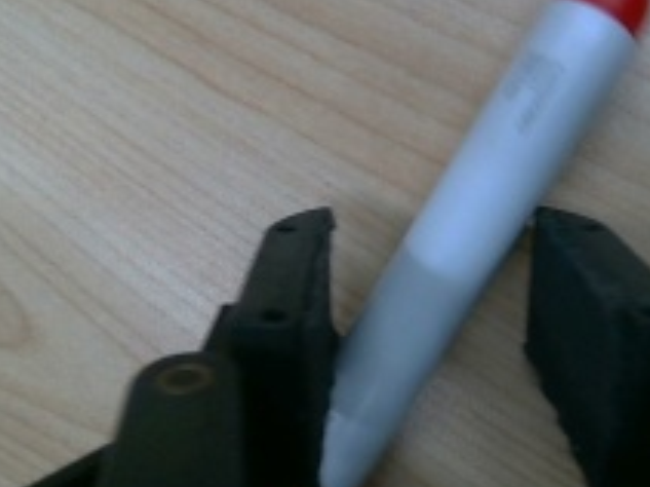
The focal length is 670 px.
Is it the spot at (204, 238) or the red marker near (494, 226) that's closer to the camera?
red marker near (494, 226)
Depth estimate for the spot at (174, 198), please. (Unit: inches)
5
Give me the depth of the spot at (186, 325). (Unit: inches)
5
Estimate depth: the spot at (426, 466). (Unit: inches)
4
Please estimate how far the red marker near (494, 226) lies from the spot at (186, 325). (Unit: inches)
2
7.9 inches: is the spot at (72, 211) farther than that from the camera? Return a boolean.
False
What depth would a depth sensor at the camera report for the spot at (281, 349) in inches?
3
